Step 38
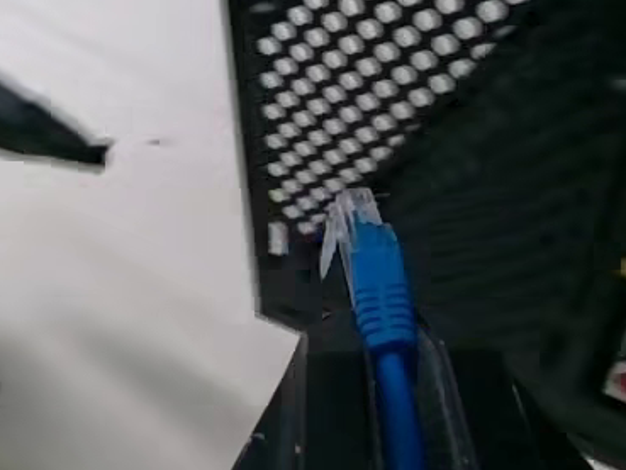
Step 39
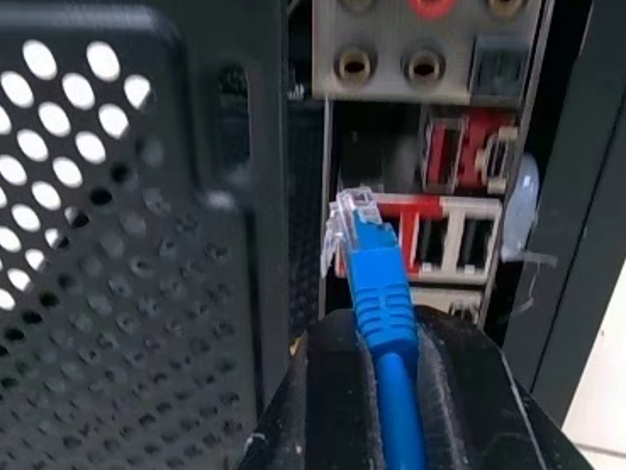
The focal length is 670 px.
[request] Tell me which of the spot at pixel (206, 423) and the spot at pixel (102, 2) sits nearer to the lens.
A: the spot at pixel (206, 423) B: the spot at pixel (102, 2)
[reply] B
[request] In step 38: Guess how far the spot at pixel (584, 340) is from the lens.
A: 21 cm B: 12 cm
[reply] A
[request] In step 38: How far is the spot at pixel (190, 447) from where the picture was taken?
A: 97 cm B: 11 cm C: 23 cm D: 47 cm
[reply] C
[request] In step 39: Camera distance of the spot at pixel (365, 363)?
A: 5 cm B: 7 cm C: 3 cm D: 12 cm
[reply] B
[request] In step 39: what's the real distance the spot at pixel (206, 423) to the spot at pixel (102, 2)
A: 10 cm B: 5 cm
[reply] A
